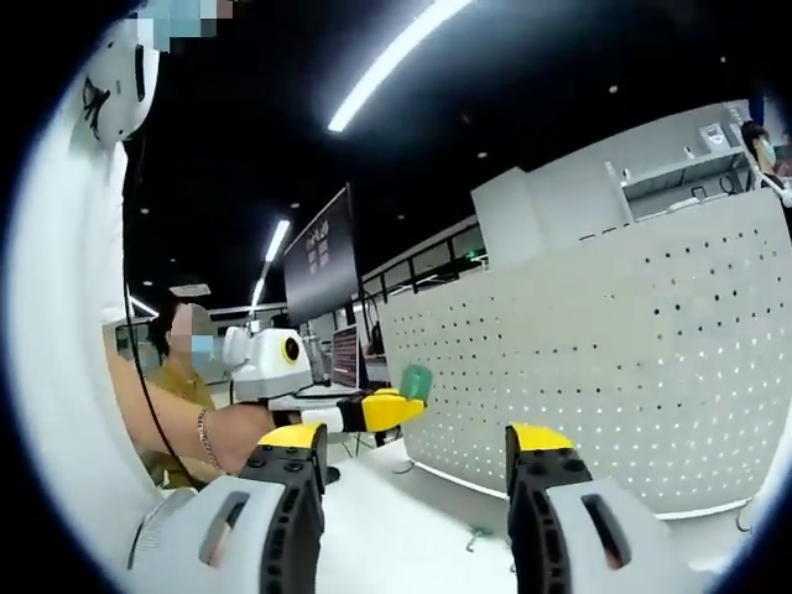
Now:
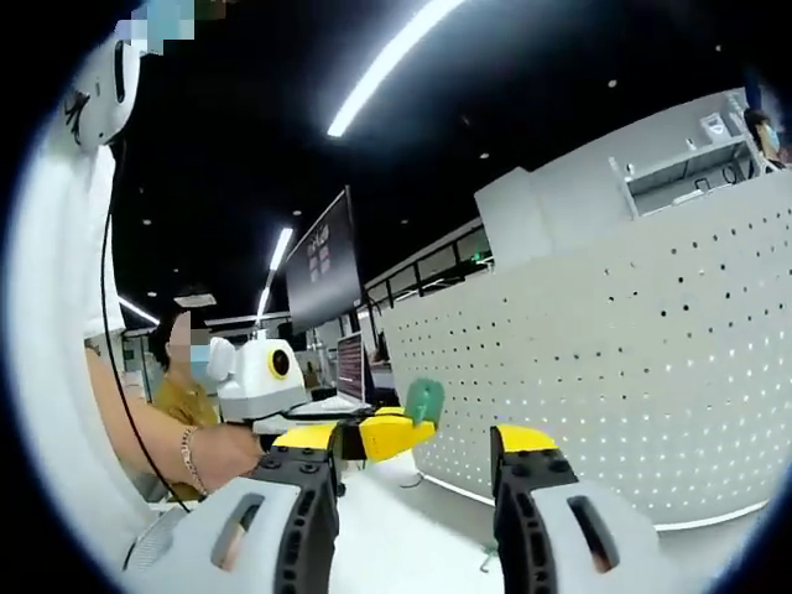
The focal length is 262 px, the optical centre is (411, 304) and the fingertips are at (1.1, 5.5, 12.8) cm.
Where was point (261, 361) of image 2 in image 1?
[275, 348]
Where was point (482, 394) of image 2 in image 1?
[470, 383]
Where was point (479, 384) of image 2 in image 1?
[468, 374]
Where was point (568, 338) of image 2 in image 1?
[562, 333]
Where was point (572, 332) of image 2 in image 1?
[566, 328]
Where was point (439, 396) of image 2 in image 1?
[428, 379]
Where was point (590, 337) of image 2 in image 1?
[584, 333]
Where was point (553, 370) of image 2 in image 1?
[545, 363]
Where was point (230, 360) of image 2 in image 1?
[247, 347]
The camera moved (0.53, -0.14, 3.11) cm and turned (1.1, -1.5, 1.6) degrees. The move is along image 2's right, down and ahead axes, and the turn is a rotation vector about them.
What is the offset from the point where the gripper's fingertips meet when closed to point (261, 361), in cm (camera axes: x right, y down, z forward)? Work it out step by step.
Match in image 1: (275, 348)
Lens distortion: too large to triangulate
Depth by eye ≈ 18.2 cm
Right of the camera ≈ -12.0 cm
Down from the camera ≈ 4.6 cm
From the fingertips = (right, down, depth) - fingertips = (-12.0, 4.6, 18.2) - (1.1, 5.5, 12.8) = (-13.1, -0.9, 5.4) cm
Between the fingers? no
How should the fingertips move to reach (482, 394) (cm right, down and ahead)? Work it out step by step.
Match in image 1: (470, 383)
Lens distortion: small
With the camera's turn undone = (470, 383) rotated by (-1.1, 1.5, -1.6) degrees = (480, 387)
Disparity in y = 387 - 394 = -7 px, too small to triangulate
Depth by eye ≈ 34.5 cm
Right of the camera ≈ 10.0 cm
Down from the camera ≈ 12.6 cm
From the fingertips = (right, down, depth) - fingertips = (10.0, 12.6, 34.5) - (1.1, 5.5, 12.8) = (8.9, 7.1, 21.7) cm
Between the fingers? no
